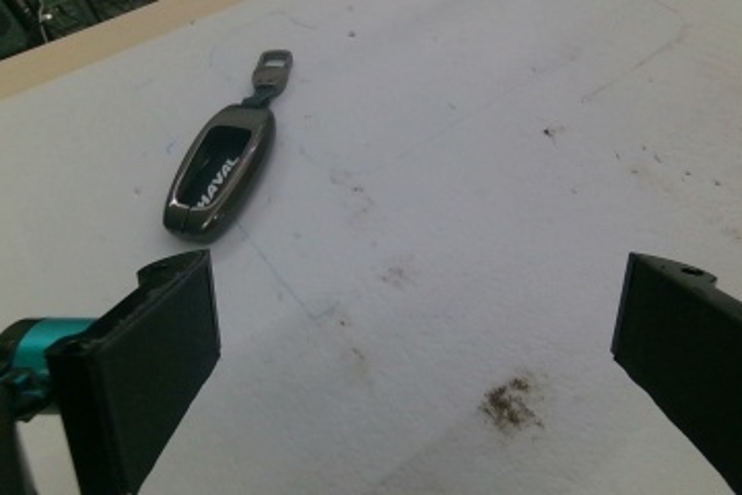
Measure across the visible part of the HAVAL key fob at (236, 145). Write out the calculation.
Real size ≈ 3.8 cm
Edges: (205, 128), (265, 161)
Apparent size = √((265 - 205)² + (161 - 128)²) = 68 px
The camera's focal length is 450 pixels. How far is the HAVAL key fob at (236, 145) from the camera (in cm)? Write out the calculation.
Distance from the camera = focal length · real size / apparent size = 450 · 3.8 / 68 = 25.1 cm
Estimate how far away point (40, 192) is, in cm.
24.2
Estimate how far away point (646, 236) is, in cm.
21.0
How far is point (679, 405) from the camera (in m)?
0.080
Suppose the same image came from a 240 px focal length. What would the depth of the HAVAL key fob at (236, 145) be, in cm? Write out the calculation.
Distance from the camera = focal length · real size / apparent size = 240 · 3.8 / 68 = 13.4 cm
